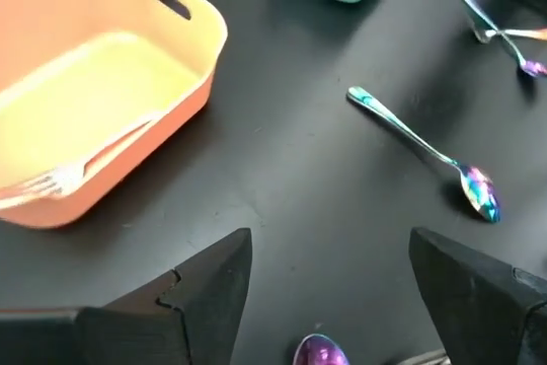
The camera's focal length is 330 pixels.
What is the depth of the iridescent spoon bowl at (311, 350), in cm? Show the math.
Real span ≈ 3.2 cm
Opposite edges: (297, 349), (340, 349)
Apparent span = 340 − 297 = 43 px
Depth = focal length × real span / apparent span = 330 × 3.2 / 43 = 24.6 cm
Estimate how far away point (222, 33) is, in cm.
24.1
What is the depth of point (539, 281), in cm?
6.8
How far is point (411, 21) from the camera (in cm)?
43.2
